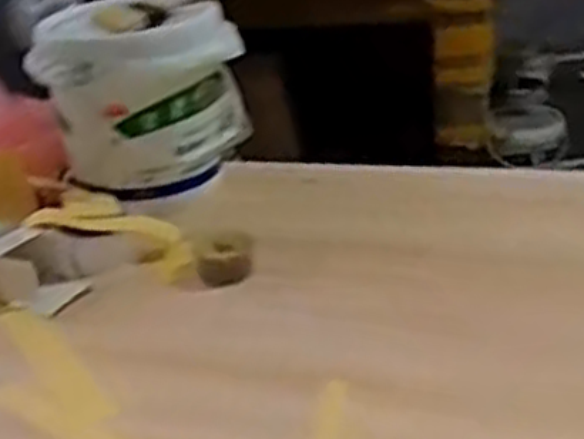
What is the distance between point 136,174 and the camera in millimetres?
1359

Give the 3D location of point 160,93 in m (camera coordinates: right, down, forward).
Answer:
(-0.175, -0.167, 1.313)

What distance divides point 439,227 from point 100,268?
0.448m

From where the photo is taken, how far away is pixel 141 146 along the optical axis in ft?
4.424

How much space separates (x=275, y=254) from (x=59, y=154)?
368mm

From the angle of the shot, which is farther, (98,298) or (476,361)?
(98,298)

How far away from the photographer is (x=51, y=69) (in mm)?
1326

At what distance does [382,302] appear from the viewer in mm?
1189

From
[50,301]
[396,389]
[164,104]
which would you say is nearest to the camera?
[396,389]

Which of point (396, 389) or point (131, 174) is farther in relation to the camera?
point (131, 174)

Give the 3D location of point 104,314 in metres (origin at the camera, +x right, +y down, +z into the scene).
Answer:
(-0.223, 0.113, 1.177)

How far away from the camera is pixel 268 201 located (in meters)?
1.412

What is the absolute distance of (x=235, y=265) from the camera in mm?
1211

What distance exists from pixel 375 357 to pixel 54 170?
0.588 meters

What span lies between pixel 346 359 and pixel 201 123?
0.456 metres

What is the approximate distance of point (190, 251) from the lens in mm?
1293

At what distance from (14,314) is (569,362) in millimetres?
618

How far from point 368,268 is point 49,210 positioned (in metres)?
0.420

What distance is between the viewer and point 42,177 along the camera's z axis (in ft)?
4.595

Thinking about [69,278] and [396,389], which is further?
[69,278]

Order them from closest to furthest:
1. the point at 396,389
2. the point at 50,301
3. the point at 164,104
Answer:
1. the point at 396,389
2. the point at 50,301
3. the point at 164,104

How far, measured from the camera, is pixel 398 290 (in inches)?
47.90

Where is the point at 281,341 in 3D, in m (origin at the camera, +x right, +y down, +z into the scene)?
(-0.012, 0.131, 1.081)
